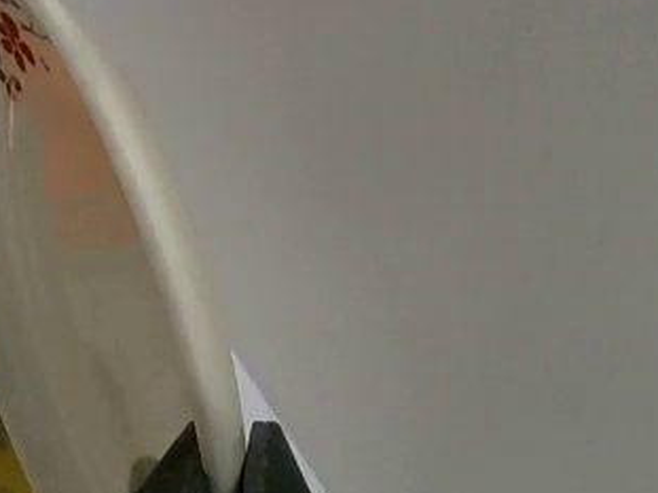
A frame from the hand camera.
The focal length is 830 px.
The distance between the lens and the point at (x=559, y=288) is 0.519 m.
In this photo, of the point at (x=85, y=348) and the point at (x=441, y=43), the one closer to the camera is the point at (x=85, y=348).
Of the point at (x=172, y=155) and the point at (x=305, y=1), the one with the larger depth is the point at (x=172, y=155).
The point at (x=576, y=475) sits 0.577 m from the camera.
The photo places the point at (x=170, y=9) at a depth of 0.538 m.
